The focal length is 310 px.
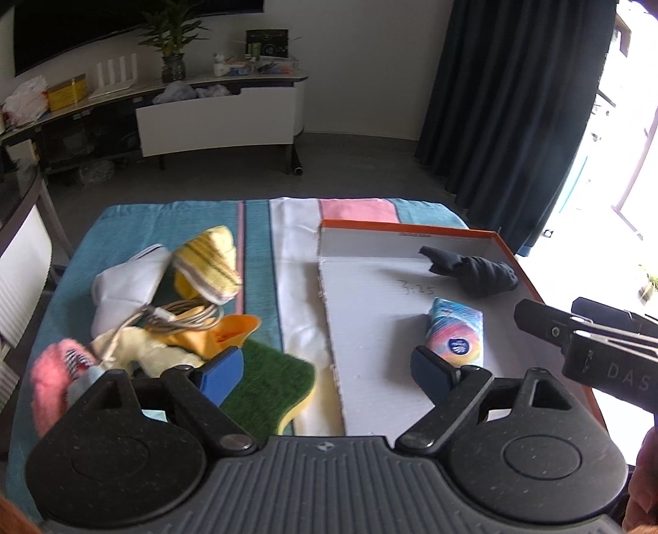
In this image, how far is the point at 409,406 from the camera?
0.673 ft

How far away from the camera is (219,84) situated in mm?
771

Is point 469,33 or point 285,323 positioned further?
point 469,33

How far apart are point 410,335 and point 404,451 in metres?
0.20

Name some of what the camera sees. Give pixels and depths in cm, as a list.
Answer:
- tissue pack (455, 337): 22.0 cm
- green sponge (272, 386): 18.2 cm

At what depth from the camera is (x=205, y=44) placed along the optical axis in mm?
836

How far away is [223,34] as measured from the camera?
0.83 meters

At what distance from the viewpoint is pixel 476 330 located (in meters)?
0.23

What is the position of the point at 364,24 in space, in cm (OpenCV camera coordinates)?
(11.5, -106.4, 94.3)

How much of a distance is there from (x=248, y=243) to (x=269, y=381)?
178 mm

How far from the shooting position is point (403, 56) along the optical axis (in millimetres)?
1084

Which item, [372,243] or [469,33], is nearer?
[372,243]

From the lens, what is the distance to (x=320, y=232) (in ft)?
0.95

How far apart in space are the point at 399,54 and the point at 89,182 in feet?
4.78

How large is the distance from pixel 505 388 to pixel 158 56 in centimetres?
136.2

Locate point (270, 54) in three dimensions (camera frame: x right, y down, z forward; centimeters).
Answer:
(-25.6, -85.9, 91.9)

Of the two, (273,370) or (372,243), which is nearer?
(273,370)

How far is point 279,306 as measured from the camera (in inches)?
10.41
